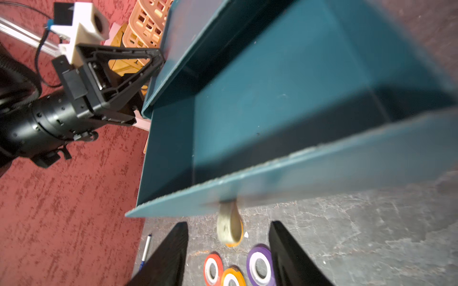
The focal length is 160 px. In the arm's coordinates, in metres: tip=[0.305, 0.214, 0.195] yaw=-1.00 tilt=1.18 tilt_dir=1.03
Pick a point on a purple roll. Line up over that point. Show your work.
Purple roll: at (260, 252)
Where the gripper would land: (226, 231)
Gap right in the image ≈ -0.108 m (as if seen from straight overhead; perspective puts the point's pixel right of the landing spot)
Gap up in the image ≈ -0.022 m
Image right, in the arm's axes = (cos(yaw), sin(yaw)) = (cos(-1.00), sin(-1.00)) = (0.540, -0.841)
Image up, in the arm's axes = (-sin(yaw), cos(yaw)) = (0.841, 0.540)
Move = gap right × image right + gap up × image up = -0.108 × (0.540, -0.841) + (-0.022) × (0.841, 0.540) = (-0.077, 0.079) m
Goal = tip + move = (0.305, 0.214) + (-0.077, 0.079) = (0.228, 0.293) m
Distance to move = √((-0.077)² + 0.079²) = 0.110 m
Lined up before moving (within 0.02 m)? 0.110 ≥ 0.02, so no
